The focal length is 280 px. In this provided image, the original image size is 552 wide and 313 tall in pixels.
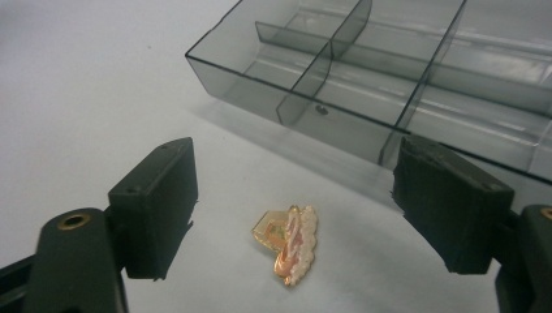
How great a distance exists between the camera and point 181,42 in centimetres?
25.0

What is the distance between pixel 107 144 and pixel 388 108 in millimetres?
192

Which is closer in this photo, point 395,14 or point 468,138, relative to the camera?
point 468,138

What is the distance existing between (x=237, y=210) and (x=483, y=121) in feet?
0.456

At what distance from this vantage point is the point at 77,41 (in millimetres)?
294

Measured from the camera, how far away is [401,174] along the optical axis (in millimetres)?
93

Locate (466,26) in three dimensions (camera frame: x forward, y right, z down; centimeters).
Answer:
(18.4, 12.5, -8.5)

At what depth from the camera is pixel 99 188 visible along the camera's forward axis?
183mm

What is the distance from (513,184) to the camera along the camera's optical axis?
0.317ft

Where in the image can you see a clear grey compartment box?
[293, 98]

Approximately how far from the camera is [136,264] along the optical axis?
70mm

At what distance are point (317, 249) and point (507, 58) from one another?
0.525 feet

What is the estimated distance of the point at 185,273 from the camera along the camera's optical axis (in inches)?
5.66

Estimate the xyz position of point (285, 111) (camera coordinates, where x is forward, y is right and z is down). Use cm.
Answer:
(14.8, 0.5, -2.3)

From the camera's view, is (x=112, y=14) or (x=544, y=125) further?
(x=112, y=14)

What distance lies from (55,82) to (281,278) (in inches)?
10.78

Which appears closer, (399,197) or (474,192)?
(474,192)

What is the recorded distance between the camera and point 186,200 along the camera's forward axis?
0.091 meters
